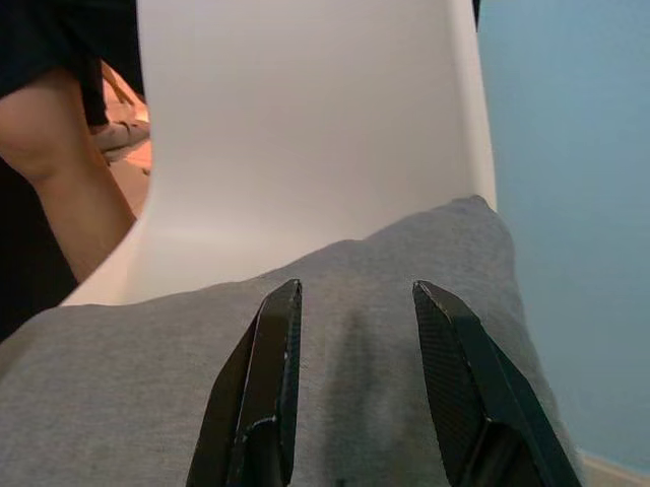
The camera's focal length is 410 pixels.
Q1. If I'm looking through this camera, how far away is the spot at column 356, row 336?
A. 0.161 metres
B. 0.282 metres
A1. A

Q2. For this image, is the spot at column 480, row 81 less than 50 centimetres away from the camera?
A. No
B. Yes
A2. B

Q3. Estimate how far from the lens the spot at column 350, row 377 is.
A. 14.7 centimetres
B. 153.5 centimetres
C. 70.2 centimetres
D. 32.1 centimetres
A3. A

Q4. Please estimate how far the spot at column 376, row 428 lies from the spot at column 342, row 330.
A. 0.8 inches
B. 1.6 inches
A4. B

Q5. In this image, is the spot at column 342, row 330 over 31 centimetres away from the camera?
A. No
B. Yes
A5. A

